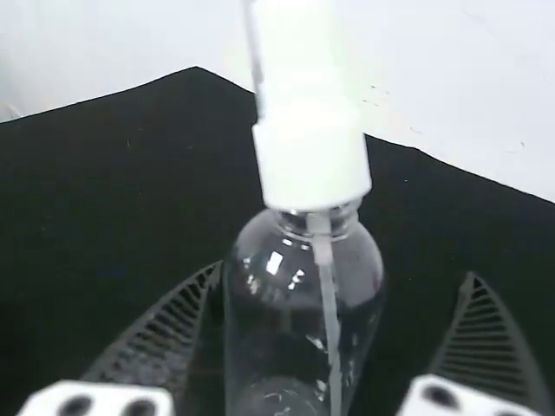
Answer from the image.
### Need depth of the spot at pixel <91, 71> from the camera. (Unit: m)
0.64 m.

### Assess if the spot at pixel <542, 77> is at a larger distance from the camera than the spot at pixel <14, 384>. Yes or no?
Yes.

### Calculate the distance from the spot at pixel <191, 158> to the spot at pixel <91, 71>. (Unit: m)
0.44 m.

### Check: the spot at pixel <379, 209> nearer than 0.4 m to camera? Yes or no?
Yes.

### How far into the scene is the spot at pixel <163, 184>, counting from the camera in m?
0.27 m.

